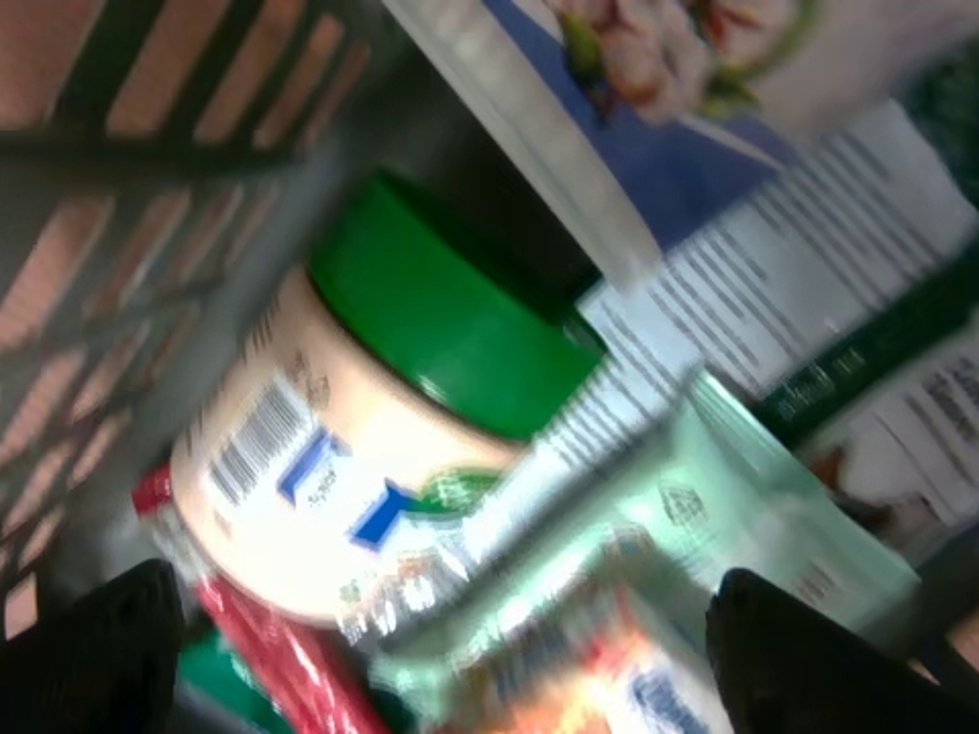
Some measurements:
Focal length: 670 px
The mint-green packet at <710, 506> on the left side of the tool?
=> no
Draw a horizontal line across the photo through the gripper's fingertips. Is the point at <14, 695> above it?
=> no
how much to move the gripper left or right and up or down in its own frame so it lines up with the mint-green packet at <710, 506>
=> 7.1 centimetres to the right / 3.5 centimetres down
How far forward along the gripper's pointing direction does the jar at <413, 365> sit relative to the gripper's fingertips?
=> 3.2 centimetres
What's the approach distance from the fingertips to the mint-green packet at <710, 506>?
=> 6.7 centimetres
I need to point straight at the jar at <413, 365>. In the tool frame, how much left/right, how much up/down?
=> 0.4 centimetres to the left / 2.2 centimetres up
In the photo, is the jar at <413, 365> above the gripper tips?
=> yes
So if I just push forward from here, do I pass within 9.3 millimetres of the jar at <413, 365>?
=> no
